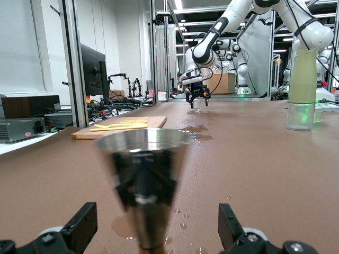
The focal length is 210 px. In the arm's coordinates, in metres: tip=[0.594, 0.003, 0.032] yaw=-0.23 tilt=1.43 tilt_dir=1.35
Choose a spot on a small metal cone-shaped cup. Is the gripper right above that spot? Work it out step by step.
Small metal cone-shaped cup: pixel (142, 175)
Where the gripper would land: (160, 232)
Gap right in the image ≈ -0.006 m
Gap up in the image ≈ -0.029 m (measured in the arm's xy plane; from this camera angle, the point appears above the landing spot)
Image right, in the arm's axes = (cos(yaw), sin(yaw)) = (cos(-0.23), sin(-0.23)) = (0.974, -0.228)
Image up, in the arm's axes = (-sin(yaw), cos(yaw)) = (0.228, 0.974)
Move = gap right × image right + gap up × image up = -0.006 × (0.974, -0.228) + (-0.029) × (0.228, 0.974) = (-0.012, -0.027) m
New position = tip + move = (0.594, 0.003) + (-0.012, -0.027) = (0.582, -0.024) m
Distance to move = √((-0.012)² + (-0.027)²) = 0.030 m
Lined up (within 0.02 m)? 0.030 ≥ 0.02, so no
